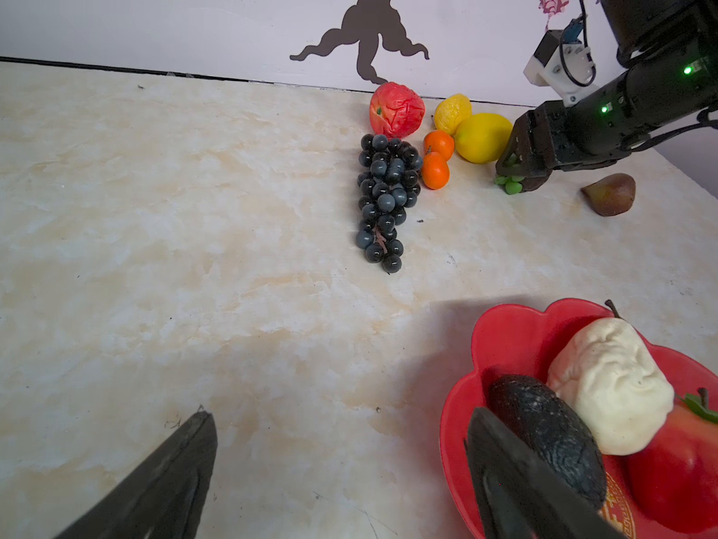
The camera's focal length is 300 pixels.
To tow the dark round fruit at pixel (x=373, y=251) over to the dark avocado, which way should the robot drag it, left or right?
Right
Suppose a pointer is wrongly resting on the dark round fruit at pixel (x=373, y=251) instead of the dark avocado. To fix it, should it slide right or left in the picture?
Right
Suppose both were swapped for identical balls at the same spots. Which ball would appear larger, the dark round fruit at pixel (x=373, y=251) or the dark avocado?
The dark avocado
Picture a shutter sliding down over the image from the top. Which gets covered first: the dark round fruit at pixel (x=373, y=251) or the dark avocado?
The dark round fruit
